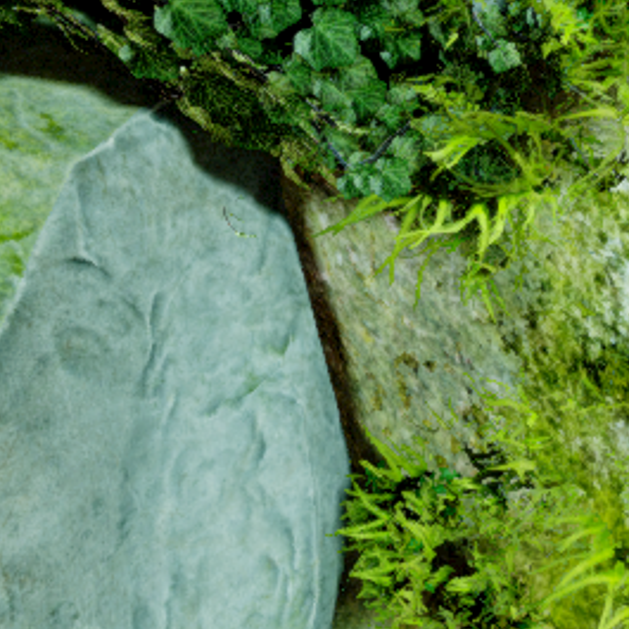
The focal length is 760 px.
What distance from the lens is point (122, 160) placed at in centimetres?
271

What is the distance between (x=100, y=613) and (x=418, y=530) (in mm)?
1197

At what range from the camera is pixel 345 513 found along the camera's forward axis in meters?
3.65

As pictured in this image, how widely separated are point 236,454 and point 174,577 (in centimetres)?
50

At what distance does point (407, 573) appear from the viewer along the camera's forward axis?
3094mm

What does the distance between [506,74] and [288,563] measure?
2.19 m

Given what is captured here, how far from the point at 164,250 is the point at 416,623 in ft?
5.83

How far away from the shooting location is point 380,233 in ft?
10.1

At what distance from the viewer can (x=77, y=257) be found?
2.63 metres

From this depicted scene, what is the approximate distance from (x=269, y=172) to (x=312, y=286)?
0.53m

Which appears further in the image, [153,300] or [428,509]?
[428,509]

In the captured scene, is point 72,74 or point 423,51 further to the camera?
point 72,74

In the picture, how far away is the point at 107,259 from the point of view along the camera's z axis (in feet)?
8.95

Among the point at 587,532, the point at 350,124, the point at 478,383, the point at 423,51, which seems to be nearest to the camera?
the point at 350,124

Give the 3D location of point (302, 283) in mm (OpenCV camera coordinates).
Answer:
(-38, -153, 3384)

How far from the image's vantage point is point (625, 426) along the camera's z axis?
281 cm

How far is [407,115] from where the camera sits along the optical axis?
2512 mm

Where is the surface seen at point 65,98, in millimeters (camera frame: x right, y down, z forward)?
(-869, -779, 2733)

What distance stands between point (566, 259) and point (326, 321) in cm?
113

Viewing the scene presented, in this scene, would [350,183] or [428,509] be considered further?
[428,509]

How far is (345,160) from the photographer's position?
8.16 ft

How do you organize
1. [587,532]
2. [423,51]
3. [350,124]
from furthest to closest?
[587,532], [423,51], [350,124]

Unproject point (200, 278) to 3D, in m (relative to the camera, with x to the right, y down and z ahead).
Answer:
(-0.43, -0.16, 3.04)
